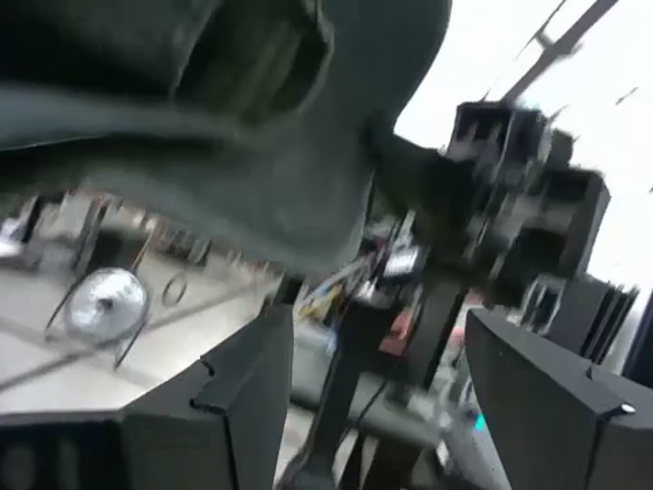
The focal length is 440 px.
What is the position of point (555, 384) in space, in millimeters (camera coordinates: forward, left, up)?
(68, -36, -22)

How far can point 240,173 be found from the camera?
0.154 meters

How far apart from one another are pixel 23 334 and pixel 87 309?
14.42 inches

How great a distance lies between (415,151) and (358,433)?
0.797 metres

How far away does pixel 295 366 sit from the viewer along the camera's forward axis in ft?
3.332

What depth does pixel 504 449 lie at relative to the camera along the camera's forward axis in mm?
84

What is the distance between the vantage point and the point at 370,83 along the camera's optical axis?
0.215 meters

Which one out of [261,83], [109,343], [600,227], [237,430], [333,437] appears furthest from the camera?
[109,343]

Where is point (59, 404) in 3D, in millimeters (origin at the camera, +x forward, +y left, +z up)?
(2162, 1293, -775)

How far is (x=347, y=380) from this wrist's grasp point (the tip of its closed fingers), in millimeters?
535

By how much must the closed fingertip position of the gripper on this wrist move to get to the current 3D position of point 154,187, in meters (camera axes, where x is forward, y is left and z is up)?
(0.018, 0.063, 0.036)

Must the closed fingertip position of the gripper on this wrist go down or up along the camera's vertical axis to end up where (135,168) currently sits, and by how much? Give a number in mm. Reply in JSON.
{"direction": "up", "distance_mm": 41}

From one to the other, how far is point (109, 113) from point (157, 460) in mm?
99

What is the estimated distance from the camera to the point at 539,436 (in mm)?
72

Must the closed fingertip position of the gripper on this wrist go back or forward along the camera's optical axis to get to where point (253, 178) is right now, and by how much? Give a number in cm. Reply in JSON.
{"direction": "forward", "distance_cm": 5.0}

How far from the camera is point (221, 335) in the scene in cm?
382.0

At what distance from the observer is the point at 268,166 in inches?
6.53

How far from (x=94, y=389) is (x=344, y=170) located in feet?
8.676

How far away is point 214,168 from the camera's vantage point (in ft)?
0.475

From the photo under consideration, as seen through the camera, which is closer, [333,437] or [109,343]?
[333,437]

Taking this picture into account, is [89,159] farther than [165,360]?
No

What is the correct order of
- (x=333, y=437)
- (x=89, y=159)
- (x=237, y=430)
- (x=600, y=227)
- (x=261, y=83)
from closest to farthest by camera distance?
(x=237, y=430) < (x=89, y=159) < (x=261, y=83) < (x=600, y=227) < (x=333, y=437)

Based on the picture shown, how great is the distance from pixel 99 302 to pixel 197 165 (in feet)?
9.950

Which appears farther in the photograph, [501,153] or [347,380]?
[347,380]

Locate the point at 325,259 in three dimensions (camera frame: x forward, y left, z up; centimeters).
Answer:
(17.9, 0.0, -0.6)

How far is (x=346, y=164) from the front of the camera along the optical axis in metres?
0.208
